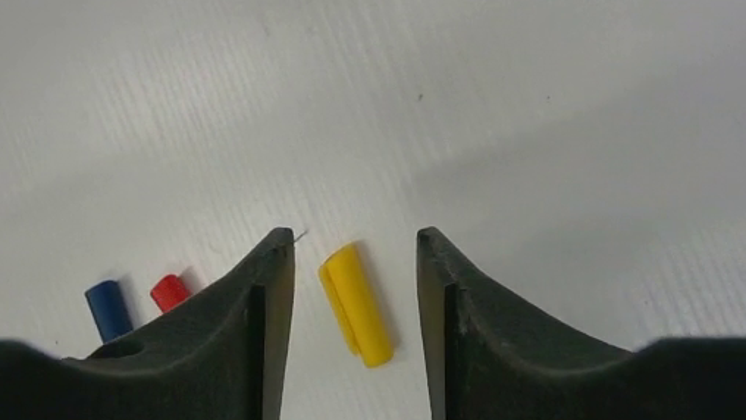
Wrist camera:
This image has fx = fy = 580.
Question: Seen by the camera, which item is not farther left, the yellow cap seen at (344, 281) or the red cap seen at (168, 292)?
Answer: the yellow cap

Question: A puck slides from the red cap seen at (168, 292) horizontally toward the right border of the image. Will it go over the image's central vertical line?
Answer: yes

